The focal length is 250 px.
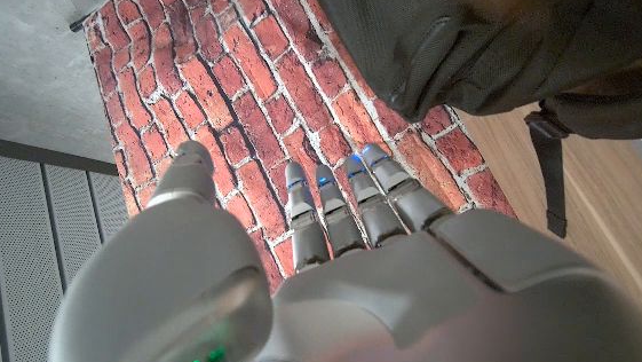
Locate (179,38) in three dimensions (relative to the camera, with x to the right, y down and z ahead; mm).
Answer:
(-397, -365, 710)

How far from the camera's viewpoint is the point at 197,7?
2.429ft

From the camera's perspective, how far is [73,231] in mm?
1150

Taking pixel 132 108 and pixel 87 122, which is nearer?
pixel 132 108

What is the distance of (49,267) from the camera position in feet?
3.34

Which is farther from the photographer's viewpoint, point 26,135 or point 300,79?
point 26,135

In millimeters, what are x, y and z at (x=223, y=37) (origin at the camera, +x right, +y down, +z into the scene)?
(-239, -323, 627)

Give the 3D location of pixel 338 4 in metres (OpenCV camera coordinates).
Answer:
(0.016, -0.153, 0.246)

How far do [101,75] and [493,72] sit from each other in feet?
3.25

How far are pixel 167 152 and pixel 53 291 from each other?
89.5 cm

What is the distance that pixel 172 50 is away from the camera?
0.69m

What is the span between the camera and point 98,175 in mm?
1382

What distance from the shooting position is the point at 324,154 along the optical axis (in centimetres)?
58.0

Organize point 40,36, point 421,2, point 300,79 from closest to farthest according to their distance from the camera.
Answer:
point 421,2 < point 300,79 < point 40,36

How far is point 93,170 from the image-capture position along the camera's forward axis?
4.460ft

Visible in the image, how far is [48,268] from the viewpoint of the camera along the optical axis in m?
1.01

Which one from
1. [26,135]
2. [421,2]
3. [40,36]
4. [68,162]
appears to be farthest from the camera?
[68,162]

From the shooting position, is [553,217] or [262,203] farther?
[262,203]

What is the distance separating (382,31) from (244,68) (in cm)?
49.6

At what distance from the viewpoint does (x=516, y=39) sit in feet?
0.51

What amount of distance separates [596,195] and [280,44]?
1.973 feet

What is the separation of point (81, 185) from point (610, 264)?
1854 millimetres

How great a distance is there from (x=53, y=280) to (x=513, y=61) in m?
1.55
